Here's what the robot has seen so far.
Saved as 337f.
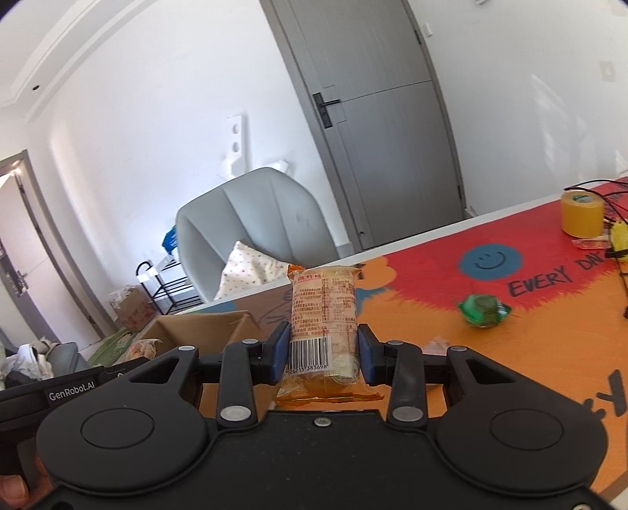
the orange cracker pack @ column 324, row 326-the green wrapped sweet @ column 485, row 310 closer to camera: The orange cracker pack
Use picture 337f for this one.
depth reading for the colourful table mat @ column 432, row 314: 0.3 m
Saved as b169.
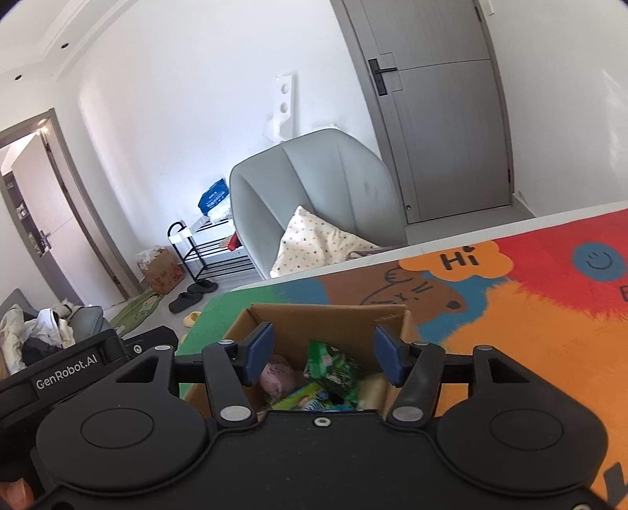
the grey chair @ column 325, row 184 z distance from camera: 0.8 m
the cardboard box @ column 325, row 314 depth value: 0.2 m
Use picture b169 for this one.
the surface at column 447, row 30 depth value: 1.2 m
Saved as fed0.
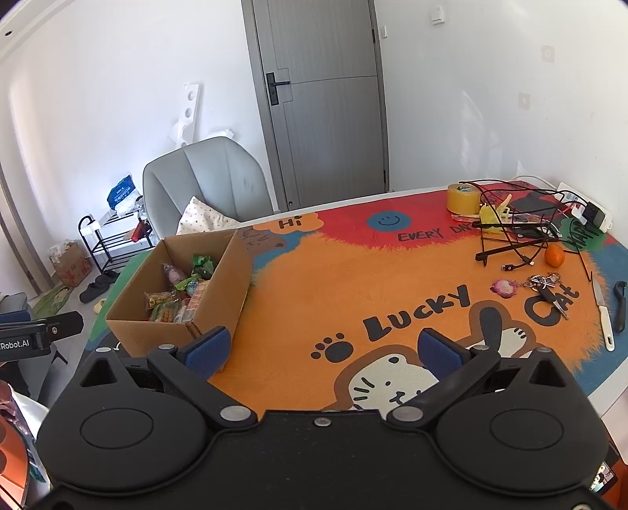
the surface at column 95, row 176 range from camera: 1.7 m
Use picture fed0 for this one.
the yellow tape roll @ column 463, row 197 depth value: 0.6 m
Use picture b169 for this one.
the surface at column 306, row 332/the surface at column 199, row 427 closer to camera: The surface at column 199, row 427
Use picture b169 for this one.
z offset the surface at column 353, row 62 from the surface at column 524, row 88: 0.3 m
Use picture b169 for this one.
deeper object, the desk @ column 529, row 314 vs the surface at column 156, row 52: The surface at column 156, row 52
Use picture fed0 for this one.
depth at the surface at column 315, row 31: 1.5 m
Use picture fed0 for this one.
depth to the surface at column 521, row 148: 0.7 m
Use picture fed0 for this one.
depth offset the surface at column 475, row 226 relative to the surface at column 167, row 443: 0.5 m
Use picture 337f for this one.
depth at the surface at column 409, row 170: 1.8 m
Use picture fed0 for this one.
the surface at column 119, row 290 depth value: 0.5 m
